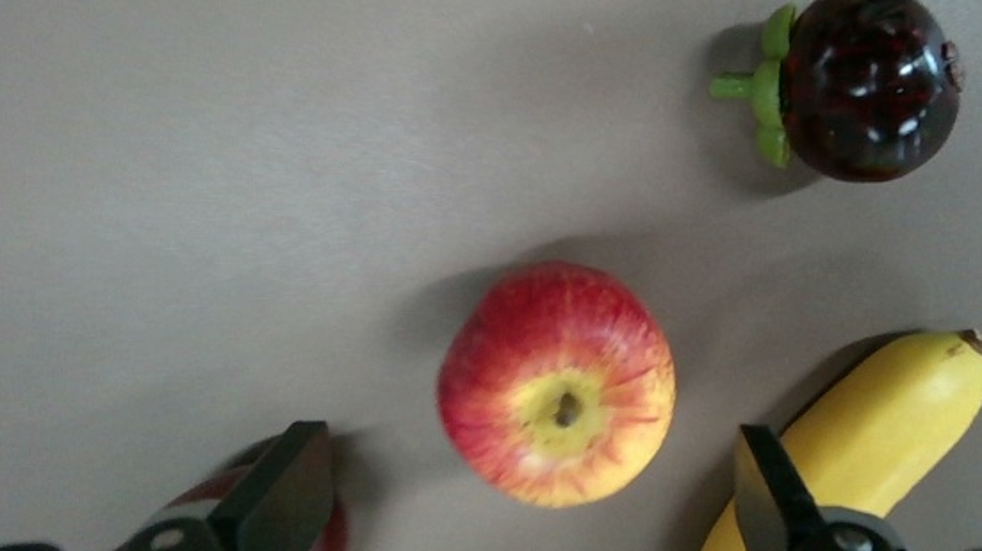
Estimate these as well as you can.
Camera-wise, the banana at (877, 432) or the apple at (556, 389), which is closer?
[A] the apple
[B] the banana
A
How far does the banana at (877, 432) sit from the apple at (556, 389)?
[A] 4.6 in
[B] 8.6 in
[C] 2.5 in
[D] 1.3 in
A
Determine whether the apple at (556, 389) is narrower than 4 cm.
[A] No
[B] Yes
A
